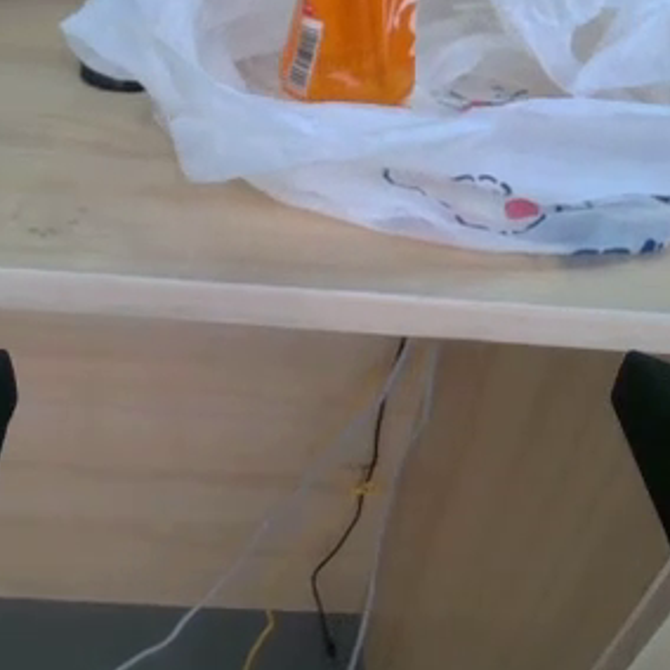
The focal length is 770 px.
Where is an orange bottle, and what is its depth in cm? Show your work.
Pixel: (350, 48)
Edge pixels: (290, 30), (413, 36)
Size in the image = √((413 − 290)² + (36 − 30)²) = 123 px
Real size ≈ 5.7 cm
Distance from the camera = focal length × real size / size in the image = 770 × 5.7 / 123 = 35.7 cm
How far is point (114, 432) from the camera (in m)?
0.970
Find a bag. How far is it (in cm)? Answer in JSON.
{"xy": [619, 81], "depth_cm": 38.0}
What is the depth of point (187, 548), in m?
1.114
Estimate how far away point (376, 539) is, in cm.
107.4
